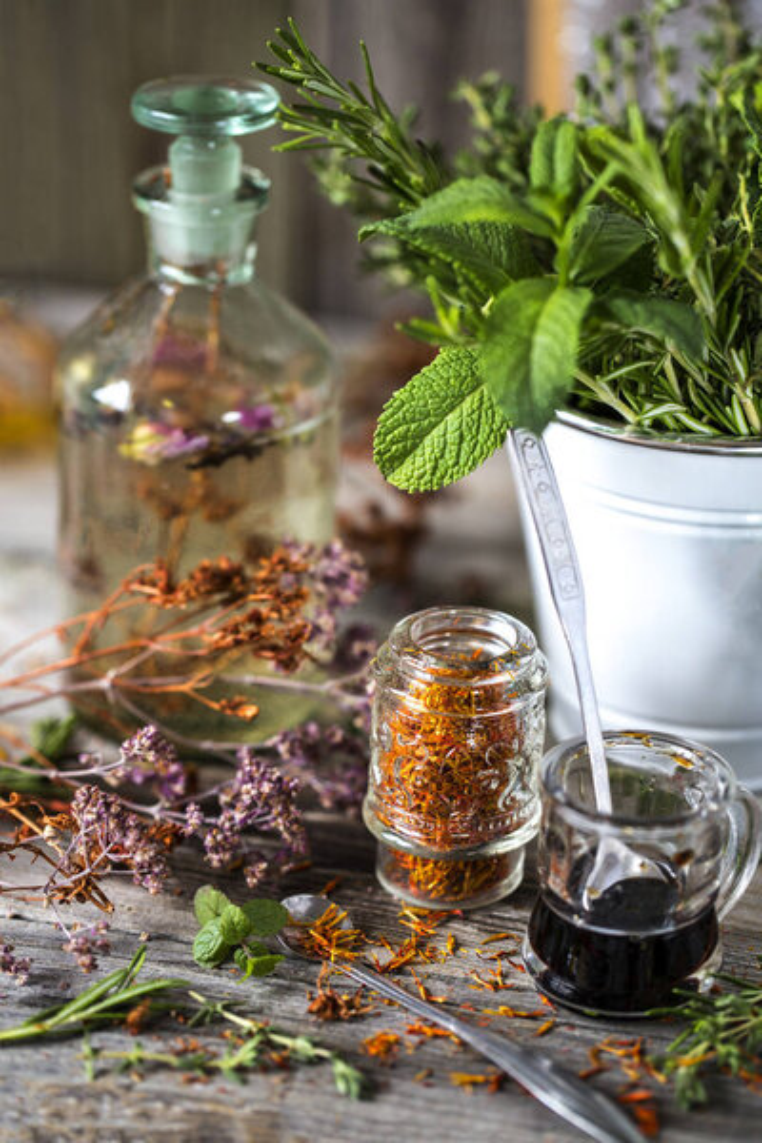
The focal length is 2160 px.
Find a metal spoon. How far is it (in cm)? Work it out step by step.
Pixel: (576, 639)
Endpoints: (526, 429), (621, 879)
Span in pixels = sqrt((621 - 526)^2 + (879 - 429)^2) = 460 px
True span: about 10.9 cm
Distance from the camera = focal length * true span / span in pixels = 2160 * 10.9 / 460 = 51.2 cm
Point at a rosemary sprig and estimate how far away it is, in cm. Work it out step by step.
Pixel: (353, 130)
Endpoints: (269, 42), (420, 200)
Span in pixels = sqrt((420 - 269)^2 + (200 - 42)^2) = 219 px
True span: about 5.5 cm
Distance from the camera = focal length * true span / span in pixels = 2160 * 5.5 / 219 = 54.2 cm
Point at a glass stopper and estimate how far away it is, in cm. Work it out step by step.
Pixel: (204, 105)
Endpoints: (132, 105), (277, 107)
Span in pixels = sqrt((277 - 132)^2 + (107 - 105)^2) = 145 px
True span: about 3.9 cm
Distance from the camera = focal length * true span / span in pixels = 2160 * 3.9 / 145 = 58.1 cm
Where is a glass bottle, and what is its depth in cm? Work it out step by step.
Pixel: (191, 399)
Endpoints: (174, 730), (214, 84)
Span in pixels = sqrt((214 - 174)^2 + (730 - 84)^2) = 647 px
True span: about 18.4 cm
Distance from the camera = focal length * true span / span in pixels = 2160 * 18.4 / 647 = 61.4 cm
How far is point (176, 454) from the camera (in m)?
0.606
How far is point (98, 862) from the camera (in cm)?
52.6
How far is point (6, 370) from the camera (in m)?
0.804
